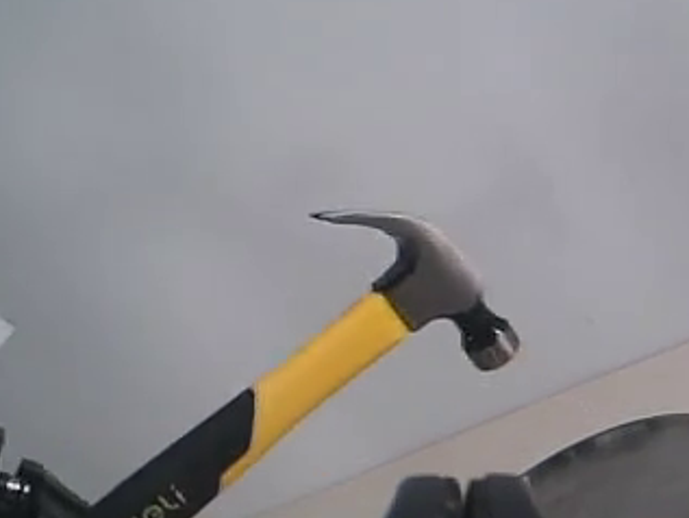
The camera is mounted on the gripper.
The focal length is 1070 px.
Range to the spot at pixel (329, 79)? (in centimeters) approximately 70.9 centimeters
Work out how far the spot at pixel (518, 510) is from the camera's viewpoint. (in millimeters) approximately 105 millimeters
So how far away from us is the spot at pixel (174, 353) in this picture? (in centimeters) approximately 87.9 centimeters
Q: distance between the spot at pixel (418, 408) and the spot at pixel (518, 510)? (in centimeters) approximately 73.3 centimeters
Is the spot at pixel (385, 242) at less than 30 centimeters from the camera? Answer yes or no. no
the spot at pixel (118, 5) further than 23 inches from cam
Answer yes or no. yes
